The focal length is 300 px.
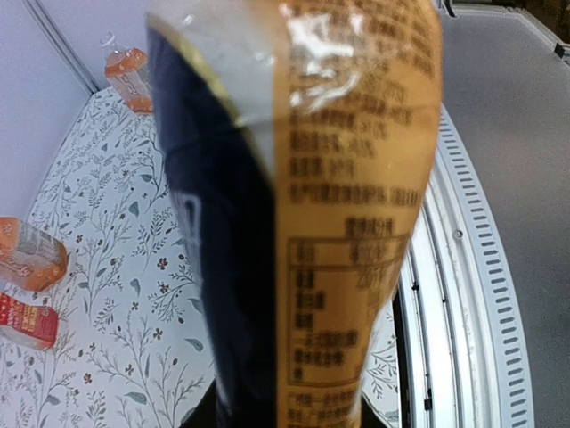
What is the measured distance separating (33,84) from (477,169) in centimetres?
96.0

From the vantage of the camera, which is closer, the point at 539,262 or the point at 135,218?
the point at 539,262

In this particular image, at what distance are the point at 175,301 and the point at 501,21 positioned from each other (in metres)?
0.897

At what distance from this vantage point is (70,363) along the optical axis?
0.320m

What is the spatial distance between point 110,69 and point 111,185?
0.218m

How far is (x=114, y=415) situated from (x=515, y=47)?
0.939 m

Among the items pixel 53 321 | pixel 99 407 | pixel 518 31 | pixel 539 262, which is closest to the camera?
pixel 539 262

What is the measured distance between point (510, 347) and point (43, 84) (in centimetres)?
105.3

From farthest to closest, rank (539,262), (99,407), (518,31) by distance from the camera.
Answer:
(518,31), (99,407), (539,262)

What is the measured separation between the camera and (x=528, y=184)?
30.5 centimetres

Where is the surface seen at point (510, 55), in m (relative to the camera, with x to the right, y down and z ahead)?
(0.463, -0.313, 0.440)

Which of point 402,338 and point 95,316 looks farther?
point 95,316

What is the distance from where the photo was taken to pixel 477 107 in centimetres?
38.7

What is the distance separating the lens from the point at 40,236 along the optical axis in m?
0.354

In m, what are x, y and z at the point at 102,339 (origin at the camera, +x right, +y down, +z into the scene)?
(-0.239, 0.172, 0.332)

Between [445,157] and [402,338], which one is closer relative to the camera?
[402,338]

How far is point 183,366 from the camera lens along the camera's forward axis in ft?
0.969

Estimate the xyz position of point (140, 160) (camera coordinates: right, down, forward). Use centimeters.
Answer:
(-25.2, -8.8, 49.5)

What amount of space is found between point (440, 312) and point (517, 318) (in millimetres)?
90

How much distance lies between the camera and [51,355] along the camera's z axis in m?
0.332

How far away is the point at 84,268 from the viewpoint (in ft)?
1.313

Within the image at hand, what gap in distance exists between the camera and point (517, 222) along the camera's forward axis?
0.287 metres

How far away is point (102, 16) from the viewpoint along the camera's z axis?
59.5 centimetres
